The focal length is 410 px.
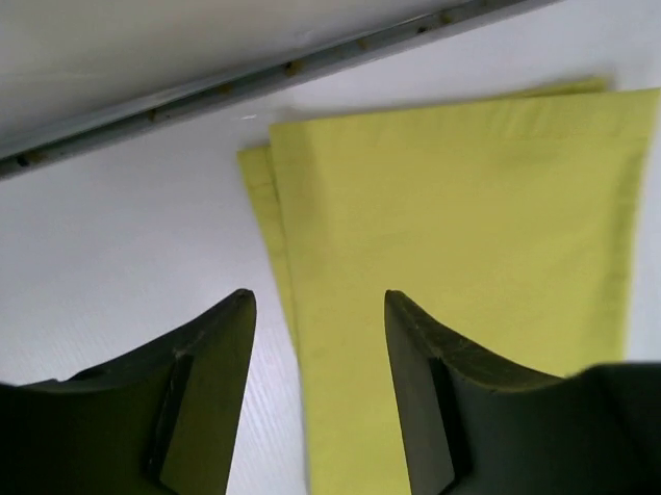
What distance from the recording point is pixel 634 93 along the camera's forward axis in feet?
0.676

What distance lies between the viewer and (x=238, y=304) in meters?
0.128

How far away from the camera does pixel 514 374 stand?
0.070 meters

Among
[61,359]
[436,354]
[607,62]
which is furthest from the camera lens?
[61,359]

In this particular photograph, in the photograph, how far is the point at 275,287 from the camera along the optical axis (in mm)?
241

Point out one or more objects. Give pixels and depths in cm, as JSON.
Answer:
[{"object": "white table", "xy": [123, 238], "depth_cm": 23.7}]

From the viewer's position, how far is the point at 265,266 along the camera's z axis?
0.238 meters

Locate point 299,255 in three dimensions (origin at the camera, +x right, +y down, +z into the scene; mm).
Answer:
(-18, 5, 235)

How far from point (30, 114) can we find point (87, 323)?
0.405 ft

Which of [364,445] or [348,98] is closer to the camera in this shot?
[348,98]

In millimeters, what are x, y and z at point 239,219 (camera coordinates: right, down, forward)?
(-51, -16, 232)

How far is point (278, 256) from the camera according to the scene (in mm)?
236

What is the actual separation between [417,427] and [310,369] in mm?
166

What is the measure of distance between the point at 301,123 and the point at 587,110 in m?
0.149

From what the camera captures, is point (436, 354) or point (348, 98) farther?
point (348, 98)

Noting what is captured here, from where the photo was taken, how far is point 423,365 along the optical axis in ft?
0.287

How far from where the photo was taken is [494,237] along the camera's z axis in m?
0.228

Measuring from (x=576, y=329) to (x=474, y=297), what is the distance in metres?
0.066
